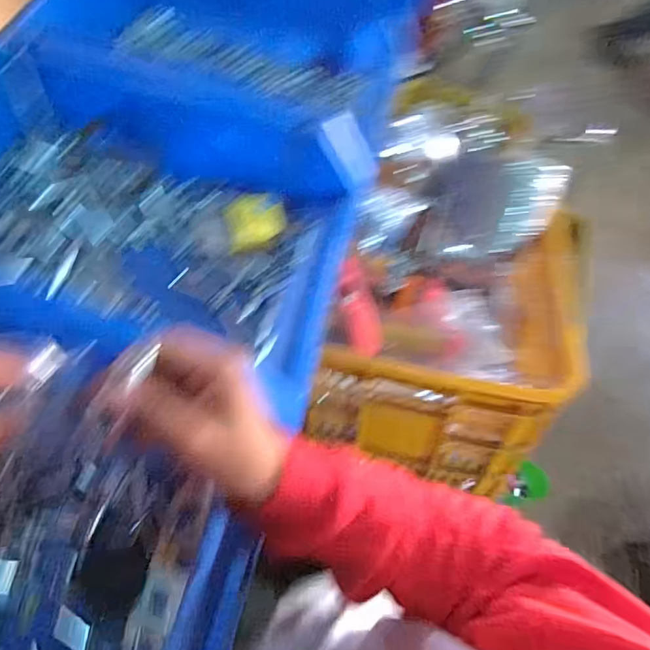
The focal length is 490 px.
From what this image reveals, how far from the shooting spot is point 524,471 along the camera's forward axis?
122.5 centimetres

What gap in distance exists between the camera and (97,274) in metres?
0.544

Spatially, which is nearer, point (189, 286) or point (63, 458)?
point (63, 458)

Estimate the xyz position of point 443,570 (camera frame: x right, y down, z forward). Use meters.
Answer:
(0.080, 0.168, 0.362)

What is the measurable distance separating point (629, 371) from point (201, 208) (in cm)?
204.7

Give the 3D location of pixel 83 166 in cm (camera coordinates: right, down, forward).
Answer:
(-30.3, -19.8, 57.0)

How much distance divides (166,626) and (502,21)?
81.11 inches

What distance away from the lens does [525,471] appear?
4.016 ft

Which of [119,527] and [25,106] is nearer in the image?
[119,527]

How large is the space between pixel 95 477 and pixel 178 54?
23.76 inches

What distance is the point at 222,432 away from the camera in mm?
307

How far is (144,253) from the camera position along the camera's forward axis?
569mm

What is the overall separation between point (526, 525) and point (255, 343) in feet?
1.015

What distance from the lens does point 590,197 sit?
7.467 ft

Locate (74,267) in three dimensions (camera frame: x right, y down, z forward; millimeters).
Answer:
(-294, -68, 538)

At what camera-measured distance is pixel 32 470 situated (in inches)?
17.68

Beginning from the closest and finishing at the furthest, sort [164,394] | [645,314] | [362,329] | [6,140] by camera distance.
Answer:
[164,394], [6,140], [362,329], [645,314]

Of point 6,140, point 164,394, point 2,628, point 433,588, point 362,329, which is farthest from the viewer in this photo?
point 362,329

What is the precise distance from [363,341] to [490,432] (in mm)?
210

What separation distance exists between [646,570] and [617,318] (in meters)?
1.018

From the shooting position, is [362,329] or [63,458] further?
[362,329]

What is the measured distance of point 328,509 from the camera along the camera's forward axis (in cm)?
33.2

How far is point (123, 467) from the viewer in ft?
1.545
